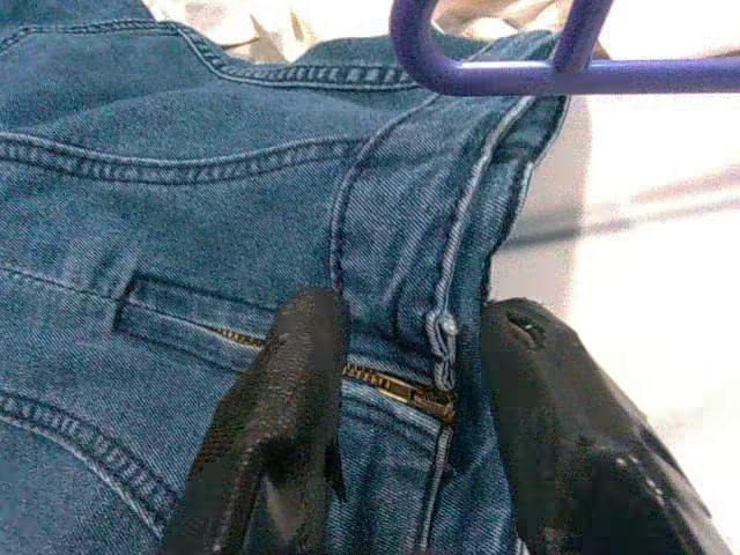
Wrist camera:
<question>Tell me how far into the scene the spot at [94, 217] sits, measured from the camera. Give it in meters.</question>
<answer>About 0.145 meters</answer>
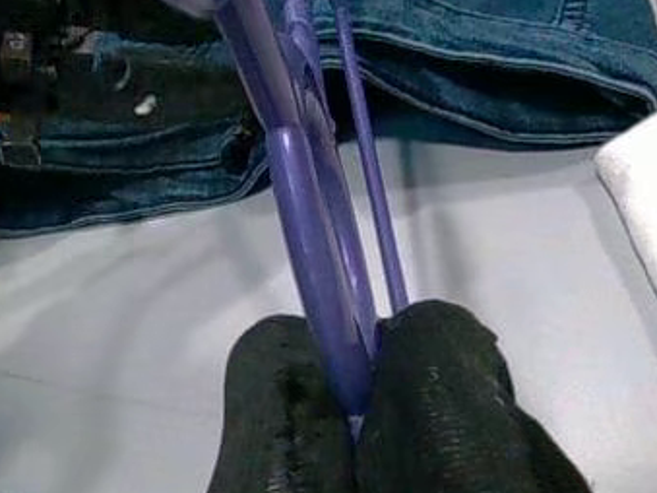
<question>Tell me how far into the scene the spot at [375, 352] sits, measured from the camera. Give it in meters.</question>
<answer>About 0.085 meters</answer>
